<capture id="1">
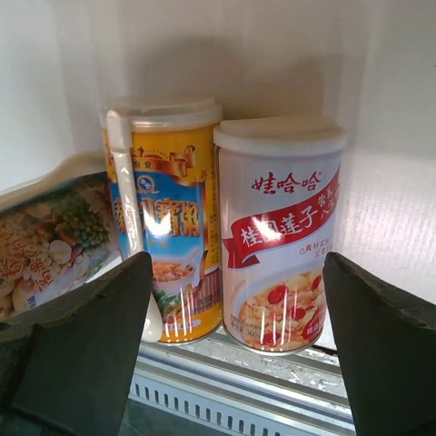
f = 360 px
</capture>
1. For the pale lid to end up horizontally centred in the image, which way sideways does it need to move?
left
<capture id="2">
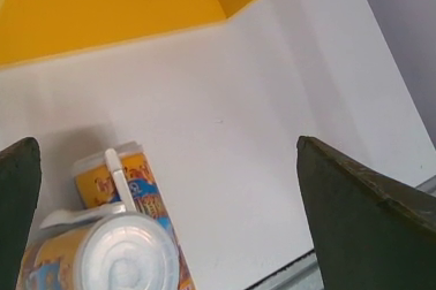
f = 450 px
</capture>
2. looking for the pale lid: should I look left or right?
left
